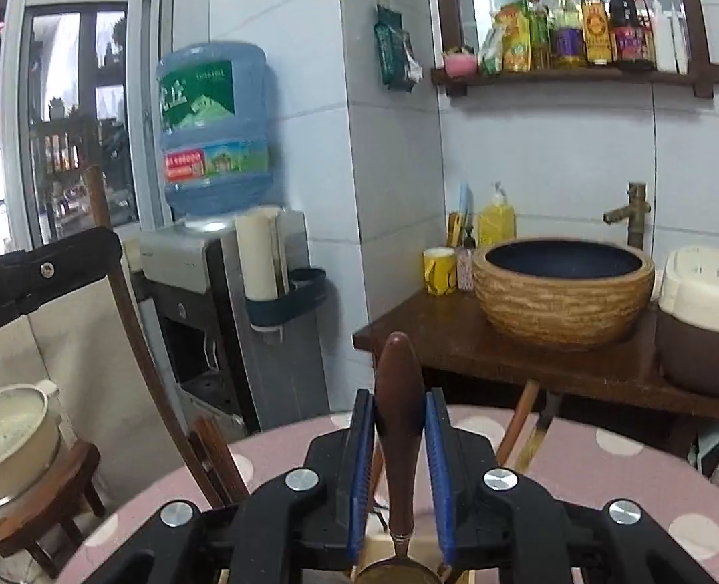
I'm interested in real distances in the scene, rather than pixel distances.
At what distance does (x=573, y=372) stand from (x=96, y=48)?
1.344m

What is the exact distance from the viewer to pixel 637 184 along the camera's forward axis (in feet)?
2.453

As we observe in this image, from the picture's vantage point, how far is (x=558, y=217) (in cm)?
96.6

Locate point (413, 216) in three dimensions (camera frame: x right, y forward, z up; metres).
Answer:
(0.138, 1.035, 0.195)

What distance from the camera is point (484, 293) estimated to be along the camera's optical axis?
29.56 inches

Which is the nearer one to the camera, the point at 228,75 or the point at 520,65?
the point at 228,75

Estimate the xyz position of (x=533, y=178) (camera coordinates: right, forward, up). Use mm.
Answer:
(449, 977, 301)

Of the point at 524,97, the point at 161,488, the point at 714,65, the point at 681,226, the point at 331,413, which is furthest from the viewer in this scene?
the point at 331,413

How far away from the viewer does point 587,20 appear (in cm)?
68.1

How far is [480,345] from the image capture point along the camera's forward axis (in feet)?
2.468

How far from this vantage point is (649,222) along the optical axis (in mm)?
820

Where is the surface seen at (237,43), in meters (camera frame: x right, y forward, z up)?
(-0.272, 0.736, 0.526)

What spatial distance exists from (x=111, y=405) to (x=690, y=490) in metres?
1.186

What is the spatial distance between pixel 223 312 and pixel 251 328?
8.3 centimetres

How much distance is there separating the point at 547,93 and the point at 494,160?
9.42 inches

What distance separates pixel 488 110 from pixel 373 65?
358mm

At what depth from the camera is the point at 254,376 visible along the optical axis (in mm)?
890

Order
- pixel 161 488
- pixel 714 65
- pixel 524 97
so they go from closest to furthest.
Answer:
pixel 161 488
pixel 714 65
pixel 524 97

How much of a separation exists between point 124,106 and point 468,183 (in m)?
0.985

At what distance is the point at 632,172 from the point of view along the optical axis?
810mm

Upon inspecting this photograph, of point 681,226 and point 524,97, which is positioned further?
point 524,97

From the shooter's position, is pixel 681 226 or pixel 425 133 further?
pixel 425 133

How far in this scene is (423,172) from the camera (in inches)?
41.35
